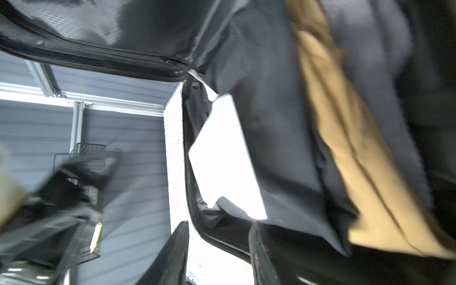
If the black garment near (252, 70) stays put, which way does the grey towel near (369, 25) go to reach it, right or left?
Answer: left
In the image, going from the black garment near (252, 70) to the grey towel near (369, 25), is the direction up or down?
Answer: up
